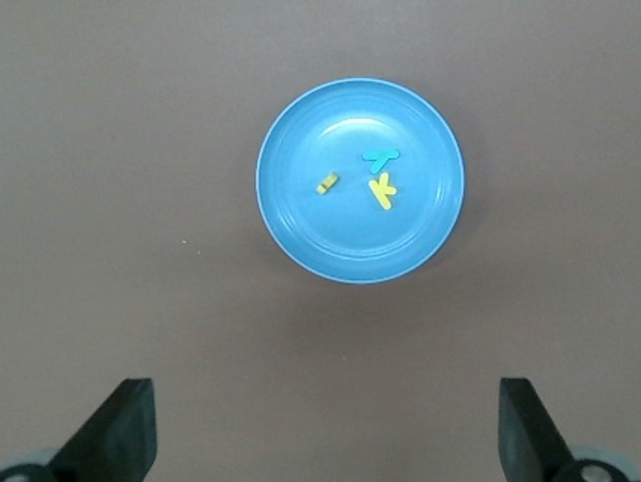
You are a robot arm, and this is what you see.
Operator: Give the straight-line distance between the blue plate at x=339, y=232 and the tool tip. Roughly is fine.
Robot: 411 millimeters
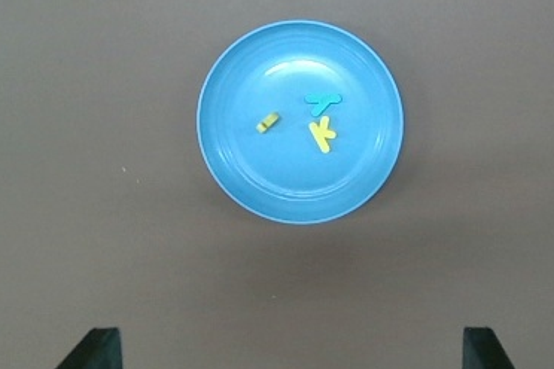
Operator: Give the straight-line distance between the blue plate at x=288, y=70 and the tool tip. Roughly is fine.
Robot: 416 millimeters
